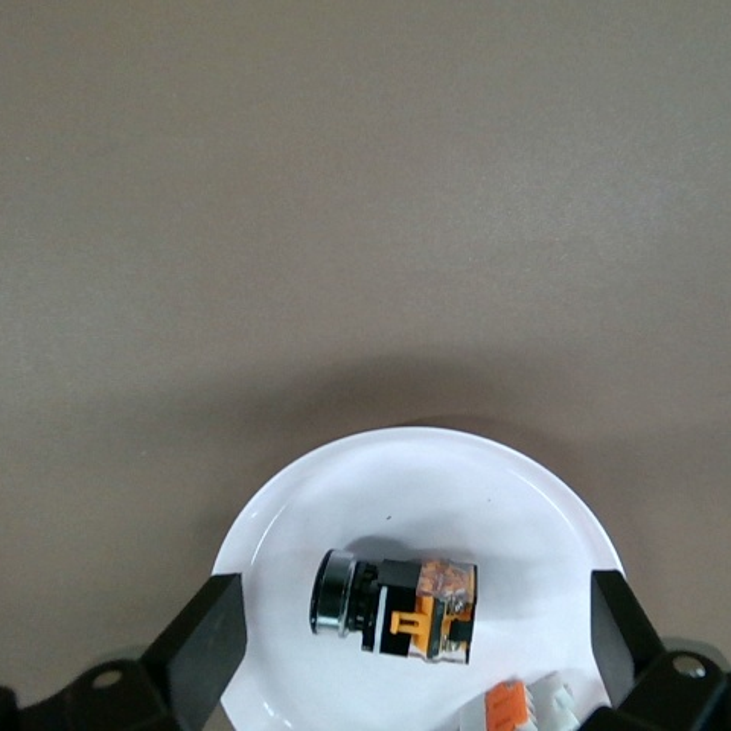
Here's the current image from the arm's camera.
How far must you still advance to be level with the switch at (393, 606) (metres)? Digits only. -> 0.066
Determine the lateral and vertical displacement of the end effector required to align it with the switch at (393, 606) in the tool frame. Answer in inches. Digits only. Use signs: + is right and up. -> [-0.5, -1.7]
